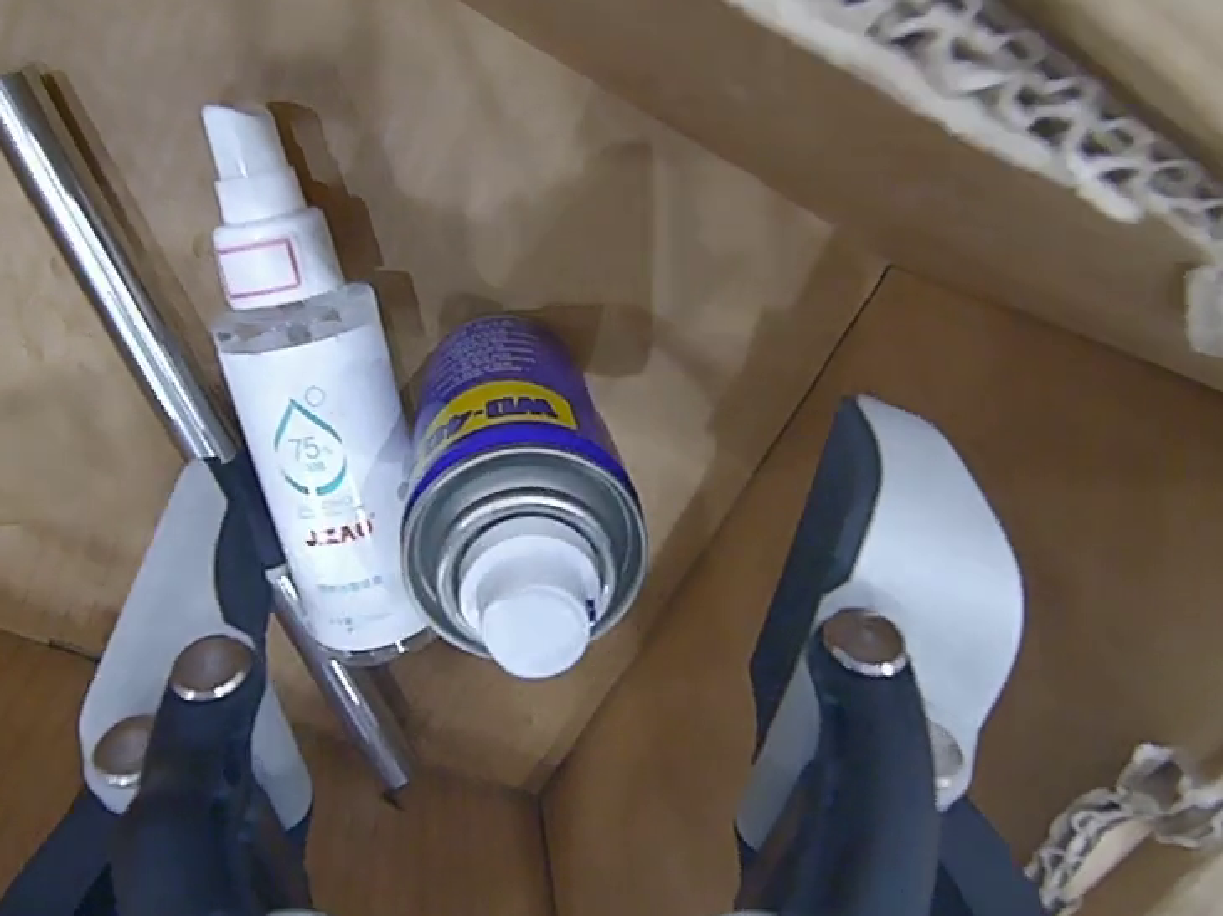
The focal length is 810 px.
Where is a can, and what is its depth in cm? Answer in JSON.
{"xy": [526, 543], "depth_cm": 13.9}
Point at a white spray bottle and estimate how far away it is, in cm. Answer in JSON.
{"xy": [304, 347], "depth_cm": 18.3}
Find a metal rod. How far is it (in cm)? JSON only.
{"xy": [27, 119], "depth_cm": 18.3}
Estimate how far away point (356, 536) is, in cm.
19.8
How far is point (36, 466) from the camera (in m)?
0.225
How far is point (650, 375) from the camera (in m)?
0.235
